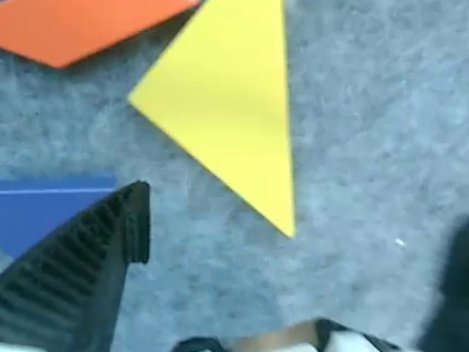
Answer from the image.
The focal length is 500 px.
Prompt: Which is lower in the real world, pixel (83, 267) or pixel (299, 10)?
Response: The one that's lower is pixel (299, 10).

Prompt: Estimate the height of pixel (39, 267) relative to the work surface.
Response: Measured up from the work surface, pixel (39, 267) is at 7.8 cm.

